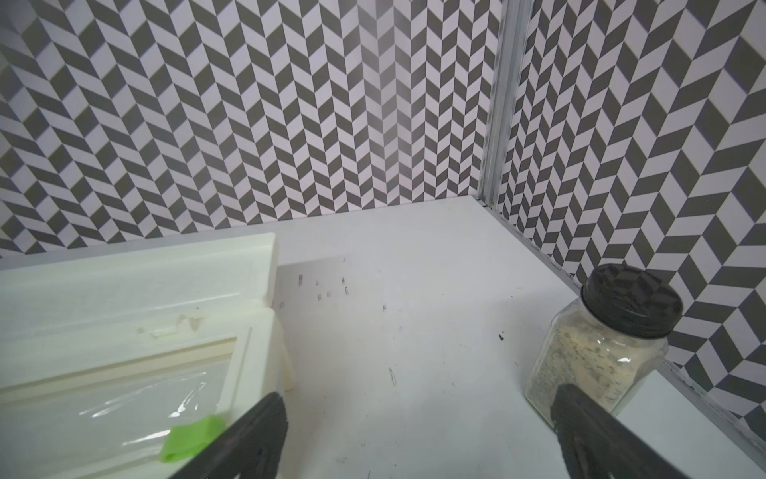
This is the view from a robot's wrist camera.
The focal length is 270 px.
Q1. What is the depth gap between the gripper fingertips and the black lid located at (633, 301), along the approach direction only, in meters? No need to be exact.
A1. about 0.06 m

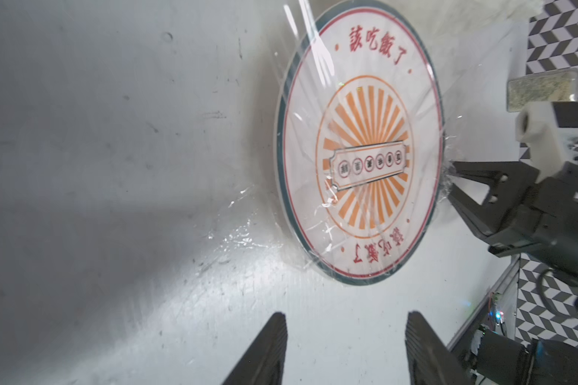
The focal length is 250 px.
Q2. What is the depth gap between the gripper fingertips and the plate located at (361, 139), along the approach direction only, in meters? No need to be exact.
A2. about 0.11 m

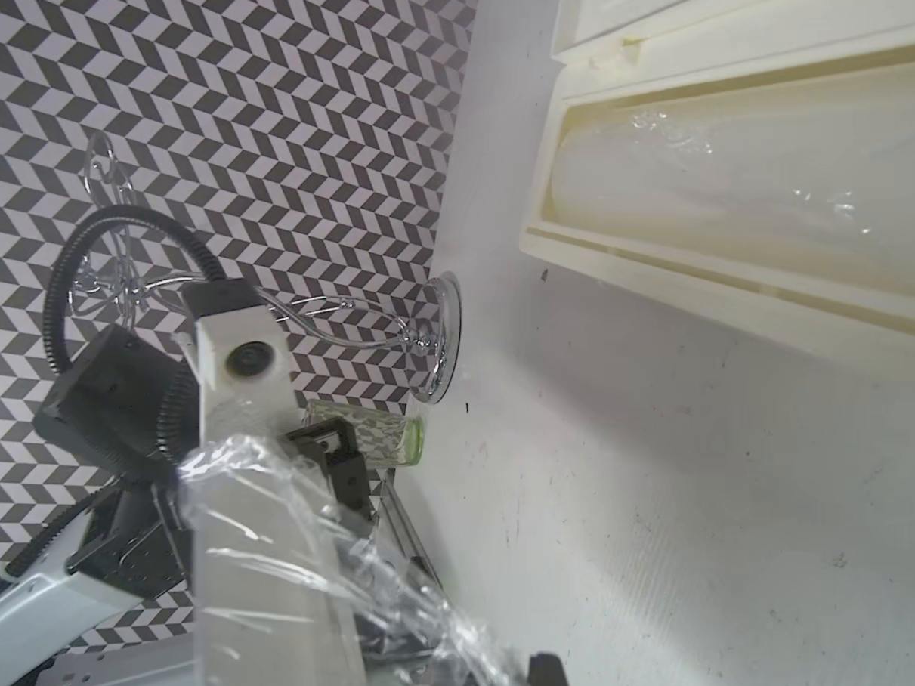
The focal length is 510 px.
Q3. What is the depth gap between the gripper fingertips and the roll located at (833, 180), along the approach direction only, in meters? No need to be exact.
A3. about 0.10 m

